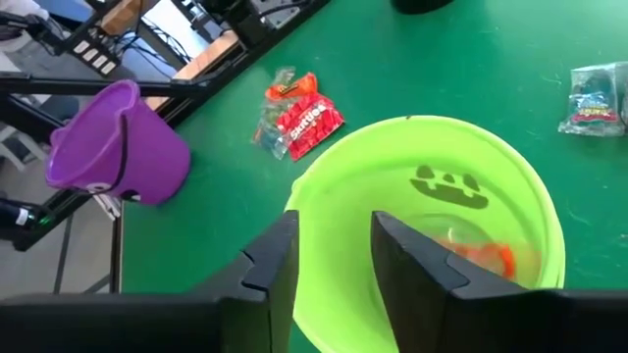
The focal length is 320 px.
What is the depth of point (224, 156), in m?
0.471
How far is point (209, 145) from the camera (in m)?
0.505
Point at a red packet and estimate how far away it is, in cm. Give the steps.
Pixel: (312, 119)
Edges: (283, 141), (332, 103)
Span in pixels = √((332 − 283)² + (141 − 103)²) = 62 px
Physical span ≈ 7.9 cm
Distance from the camera = focal length × physical span ÷ span in pixels = 320 × 7.9 ÷ 62 = 40.8 cm
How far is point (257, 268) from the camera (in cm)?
6.7
